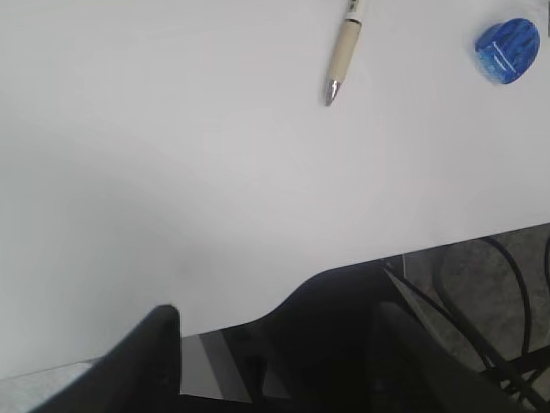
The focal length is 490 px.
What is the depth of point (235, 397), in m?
0.686
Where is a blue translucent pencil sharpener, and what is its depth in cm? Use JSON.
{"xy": [508, 47], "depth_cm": 33.8}
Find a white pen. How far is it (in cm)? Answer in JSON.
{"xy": [352, 24], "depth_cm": 31.4}
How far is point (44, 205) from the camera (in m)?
0.289
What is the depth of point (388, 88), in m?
0.335
